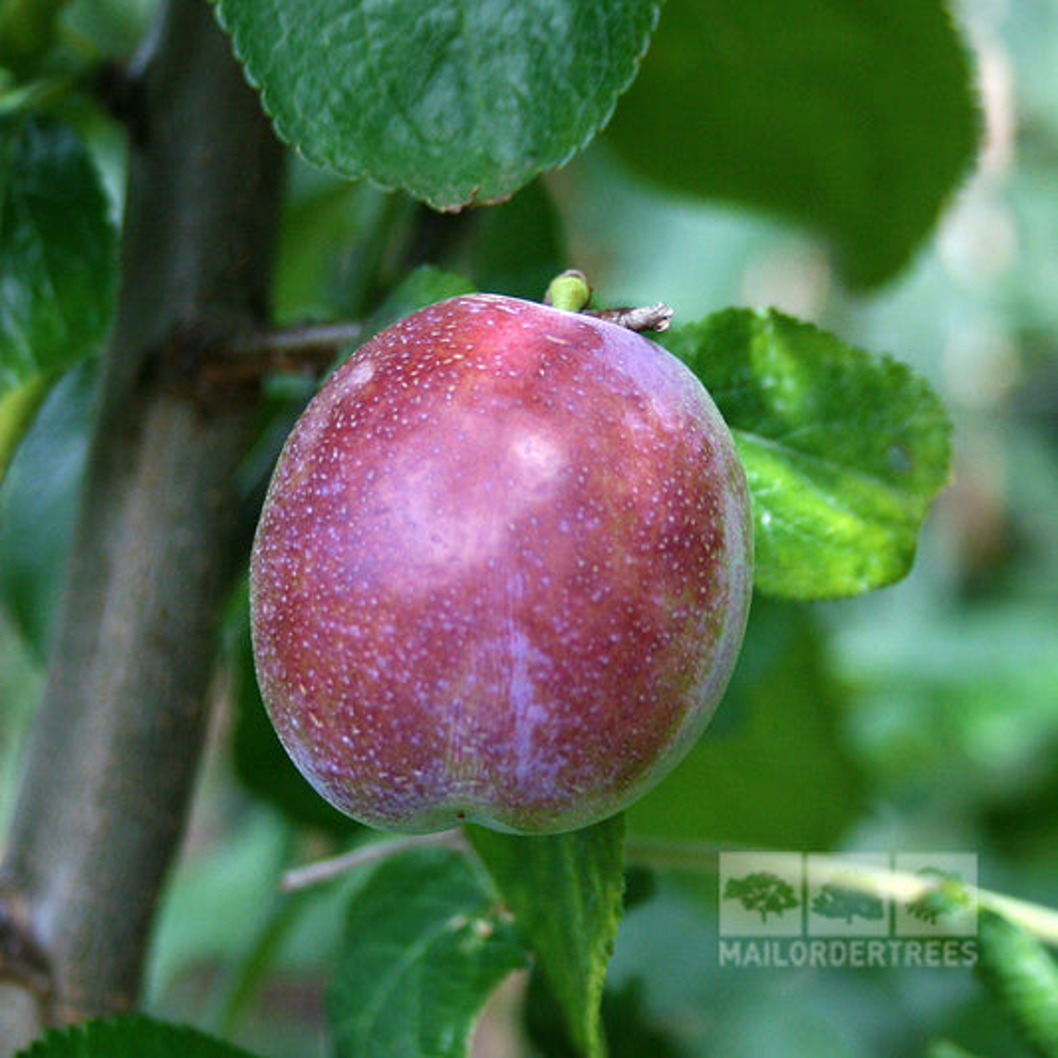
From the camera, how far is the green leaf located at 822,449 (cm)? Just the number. 22
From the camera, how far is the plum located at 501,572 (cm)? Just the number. 19
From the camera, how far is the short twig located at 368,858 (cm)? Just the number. 25
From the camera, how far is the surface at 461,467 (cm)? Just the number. 19
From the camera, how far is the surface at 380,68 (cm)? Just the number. 20
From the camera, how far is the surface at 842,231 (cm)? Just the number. 31
